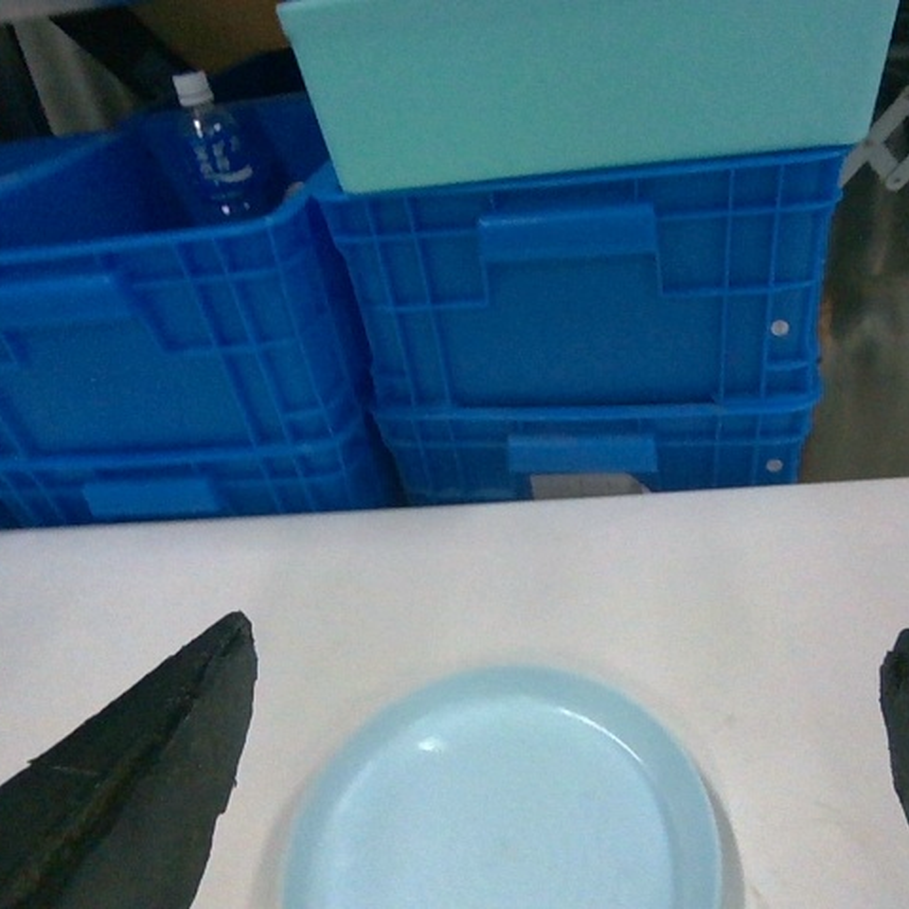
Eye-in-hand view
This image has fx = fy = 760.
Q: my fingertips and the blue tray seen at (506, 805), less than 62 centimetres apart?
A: yes
